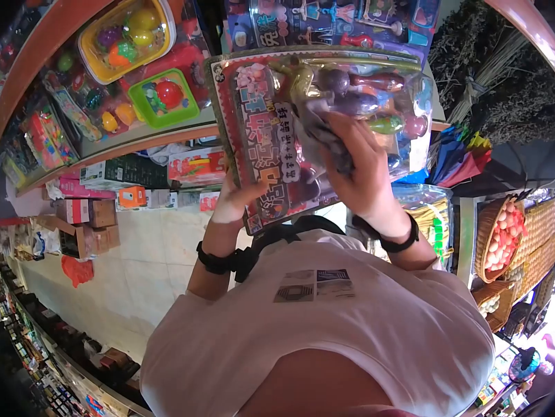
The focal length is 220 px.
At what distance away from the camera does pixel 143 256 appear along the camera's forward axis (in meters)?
1.54

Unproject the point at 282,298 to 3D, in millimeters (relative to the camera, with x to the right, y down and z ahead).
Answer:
(5, 107, 241)

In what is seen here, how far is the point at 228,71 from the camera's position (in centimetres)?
23.4

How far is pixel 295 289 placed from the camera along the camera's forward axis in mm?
262

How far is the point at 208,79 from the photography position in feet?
0.75

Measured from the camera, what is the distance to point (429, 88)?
0.943ft

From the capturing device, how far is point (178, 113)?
34.9cm

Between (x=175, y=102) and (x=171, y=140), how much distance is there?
127mm

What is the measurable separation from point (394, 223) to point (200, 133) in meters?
0.43

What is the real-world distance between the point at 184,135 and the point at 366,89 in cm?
39.8

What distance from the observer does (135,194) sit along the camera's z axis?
1002mm

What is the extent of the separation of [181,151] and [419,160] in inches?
36.06

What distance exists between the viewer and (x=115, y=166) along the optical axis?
82.2 cm

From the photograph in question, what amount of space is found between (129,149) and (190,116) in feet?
0.87

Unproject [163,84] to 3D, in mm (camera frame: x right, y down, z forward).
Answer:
(-213, -226, 306)

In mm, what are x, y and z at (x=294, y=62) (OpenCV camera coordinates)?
(22, -206, 252)

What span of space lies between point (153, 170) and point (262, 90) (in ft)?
3.88

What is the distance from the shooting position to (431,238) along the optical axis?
793 millimetres
